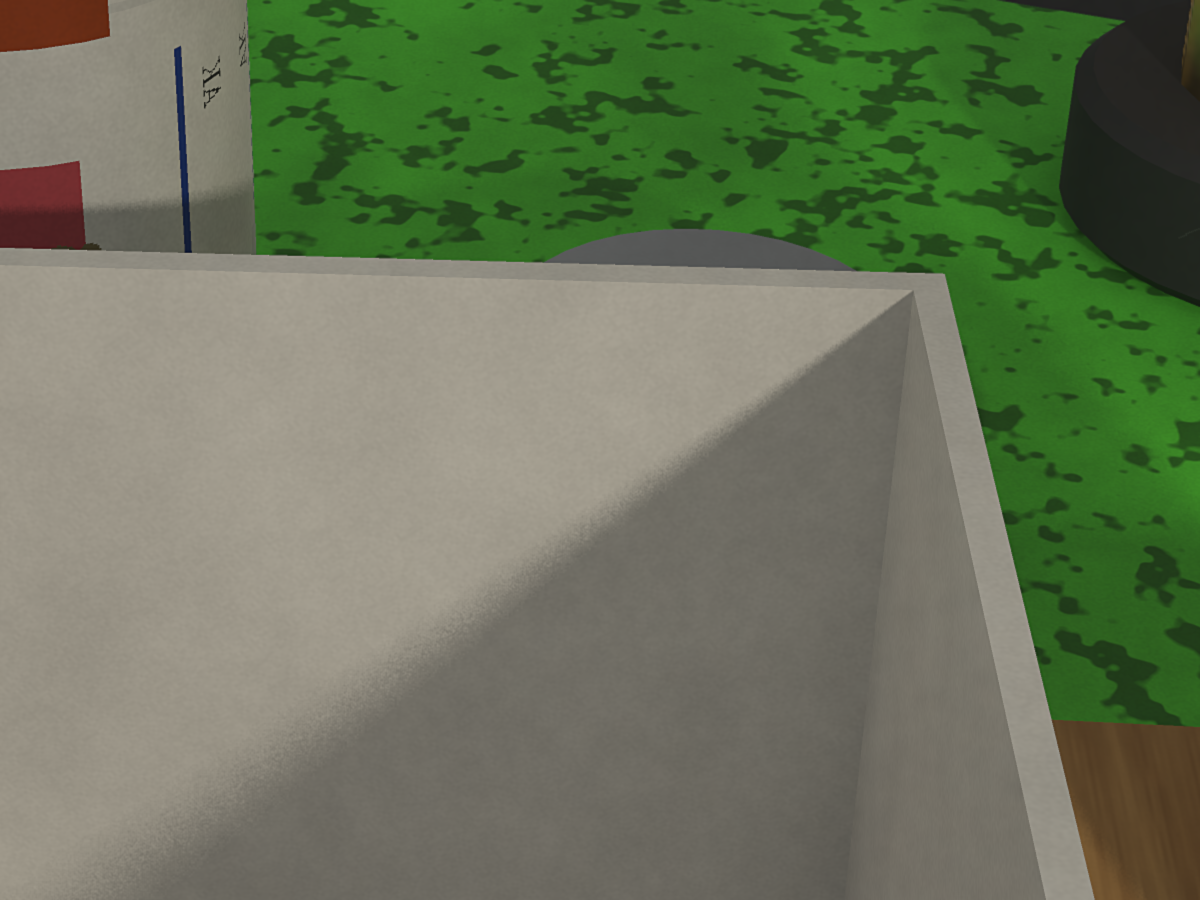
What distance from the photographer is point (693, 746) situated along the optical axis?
1.302ft

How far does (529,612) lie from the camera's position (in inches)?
15.09

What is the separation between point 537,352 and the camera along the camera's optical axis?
36.0 cm

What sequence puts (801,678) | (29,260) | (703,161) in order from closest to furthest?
1. (29,260)
2. (801,678)
3. (703,161)

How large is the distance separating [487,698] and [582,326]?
0.210 feet

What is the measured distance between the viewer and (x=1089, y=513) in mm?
529

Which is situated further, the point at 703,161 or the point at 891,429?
the point at 703,161

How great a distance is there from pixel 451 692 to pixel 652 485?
0.046m

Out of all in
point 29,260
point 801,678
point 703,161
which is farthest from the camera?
point 703,161

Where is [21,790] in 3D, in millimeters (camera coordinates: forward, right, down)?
(400, -86, 51)

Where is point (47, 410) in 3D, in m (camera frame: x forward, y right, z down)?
(0.364, -0.075, -0.005)

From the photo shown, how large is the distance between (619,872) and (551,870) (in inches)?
0.41

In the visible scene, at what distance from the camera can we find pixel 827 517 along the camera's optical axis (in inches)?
14.76

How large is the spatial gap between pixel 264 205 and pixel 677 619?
0.269 m

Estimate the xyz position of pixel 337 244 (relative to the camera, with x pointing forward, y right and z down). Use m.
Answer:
(0.610, -0.059, -0.046)

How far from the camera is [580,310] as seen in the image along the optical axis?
14.04 inches

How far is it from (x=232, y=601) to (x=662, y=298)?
0.078 metres

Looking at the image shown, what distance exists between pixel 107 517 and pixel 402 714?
5.3 centimetres

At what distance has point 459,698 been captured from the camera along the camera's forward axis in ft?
1.285

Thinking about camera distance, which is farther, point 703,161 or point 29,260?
point 703,161

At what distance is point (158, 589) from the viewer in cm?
38.1

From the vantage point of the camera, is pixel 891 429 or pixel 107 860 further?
pixel 107 860

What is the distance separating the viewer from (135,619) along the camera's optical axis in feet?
1.258
